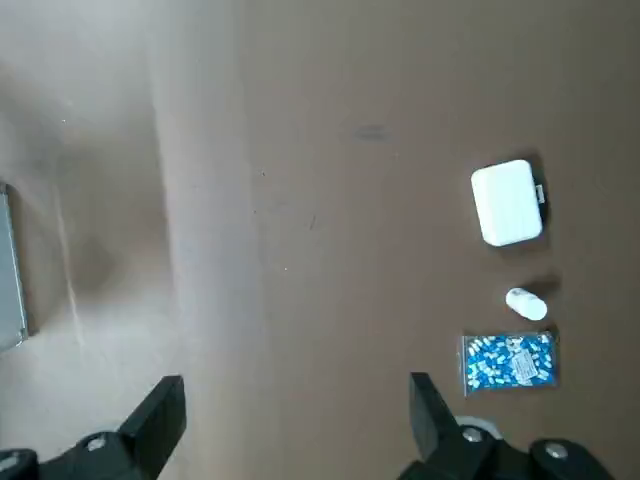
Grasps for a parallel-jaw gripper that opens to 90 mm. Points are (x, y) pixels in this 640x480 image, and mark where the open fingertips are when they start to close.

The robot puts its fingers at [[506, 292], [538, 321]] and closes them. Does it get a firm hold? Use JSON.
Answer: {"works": true}

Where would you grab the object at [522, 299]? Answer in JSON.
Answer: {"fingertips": [[515, 318], [535, 287]]}

